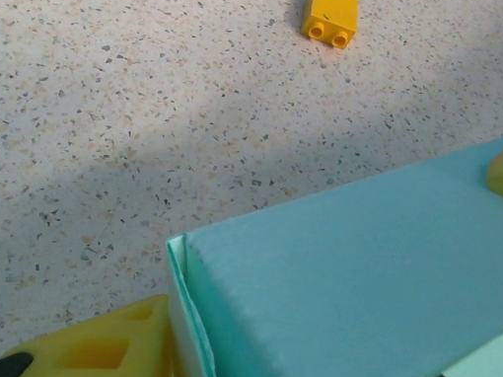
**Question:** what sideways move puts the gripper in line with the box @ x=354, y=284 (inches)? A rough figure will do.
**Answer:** 1 inch right

